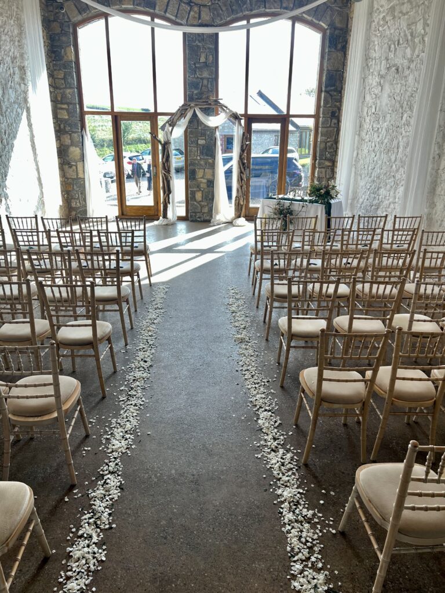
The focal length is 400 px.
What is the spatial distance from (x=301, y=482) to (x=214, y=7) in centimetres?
952

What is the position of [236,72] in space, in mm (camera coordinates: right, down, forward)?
(319, -5027, 9039)

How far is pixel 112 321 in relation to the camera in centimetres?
433

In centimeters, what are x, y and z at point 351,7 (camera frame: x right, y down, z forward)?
(269, -605, 841)

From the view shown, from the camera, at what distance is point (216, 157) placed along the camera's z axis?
917 cm

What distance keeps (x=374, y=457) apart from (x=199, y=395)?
1.27m

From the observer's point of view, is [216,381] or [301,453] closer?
[301,453]

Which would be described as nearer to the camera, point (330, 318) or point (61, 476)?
point (61, 476)

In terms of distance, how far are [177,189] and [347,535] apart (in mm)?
8817

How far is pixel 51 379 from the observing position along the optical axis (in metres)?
2.37

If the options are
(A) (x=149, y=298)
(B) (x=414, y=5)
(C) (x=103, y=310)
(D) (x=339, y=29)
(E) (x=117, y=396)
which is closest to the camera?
(E) (x=117, y=396)

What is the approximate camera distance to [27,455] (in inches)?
95.5

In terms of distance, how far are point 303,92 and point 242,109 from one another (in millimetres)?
1425

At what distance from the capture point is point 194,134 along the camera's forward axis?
9117mm

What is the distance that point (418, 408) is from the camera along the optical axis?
2648 mm

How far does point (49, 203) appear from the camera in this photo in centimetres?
870

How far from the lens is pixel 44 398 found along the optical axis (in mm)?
2117

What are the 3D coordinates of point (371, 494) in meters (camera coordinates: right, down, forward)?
(0.61, 0.81, 1.65)

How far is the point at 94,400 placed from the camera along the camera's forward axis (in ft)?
9.75

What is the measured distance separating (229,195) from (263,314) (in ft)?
20.0

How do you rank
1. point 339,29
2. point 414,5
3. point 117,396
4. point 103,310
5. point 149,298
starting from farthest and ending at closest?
point 339,29 > point 414,5 > point 149,298 > point 103,310 > point 117,396

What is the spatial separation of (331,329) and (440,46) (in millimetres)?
4657
